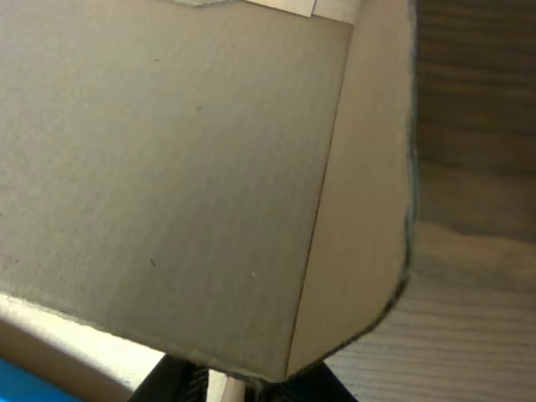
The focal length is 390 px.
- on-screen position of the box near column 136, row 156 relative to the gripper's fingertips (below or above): above
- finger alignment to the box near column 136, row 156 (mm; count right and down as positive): (-27, -42)
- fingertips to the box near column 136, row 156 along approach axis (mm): 28
